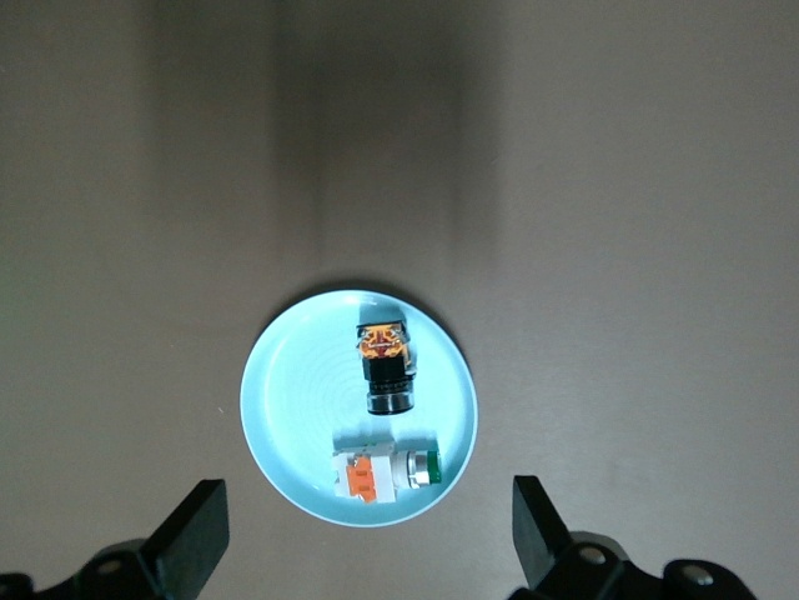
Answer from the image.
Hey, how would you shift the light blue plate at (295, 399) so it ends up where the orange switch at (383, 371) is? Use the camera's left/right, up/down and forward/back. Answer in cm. 7.2 centimeters right, 2.7 centimeters up, 3.9 centimeters back
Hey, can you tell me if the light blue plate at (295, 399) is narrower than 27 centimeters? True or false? true
